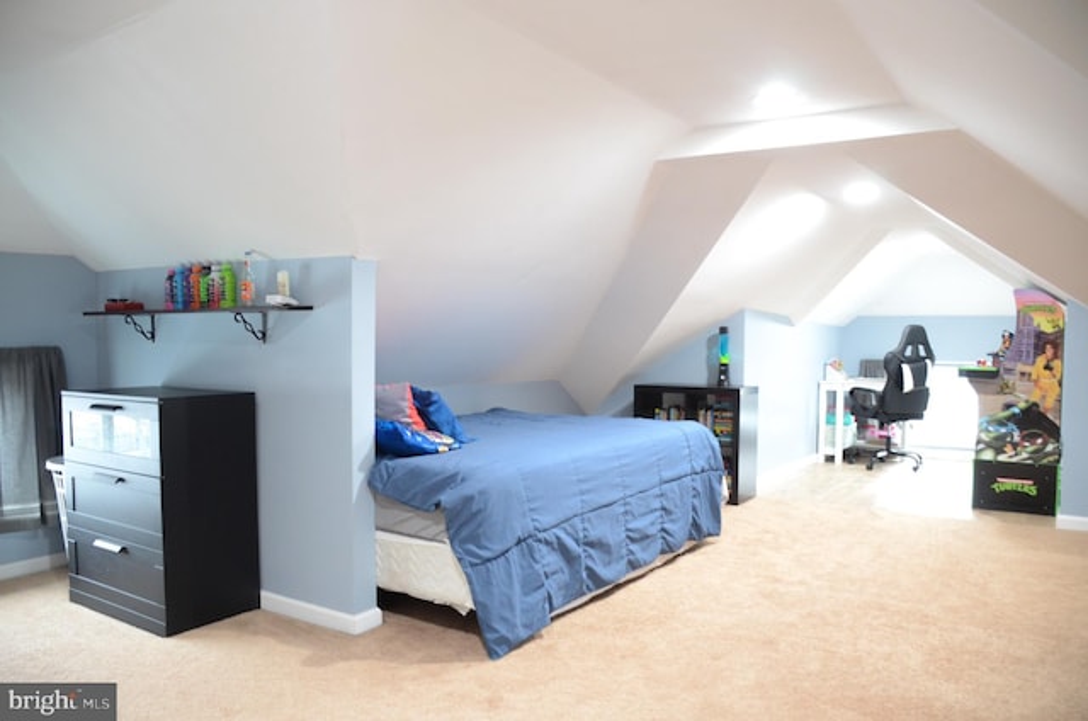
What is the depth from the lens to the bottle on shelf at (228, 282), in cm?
353.7
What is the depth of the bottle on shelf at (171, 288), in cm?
382.4
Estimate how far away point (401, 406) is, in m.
3.631
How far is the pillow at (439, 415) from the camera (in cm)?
377.3
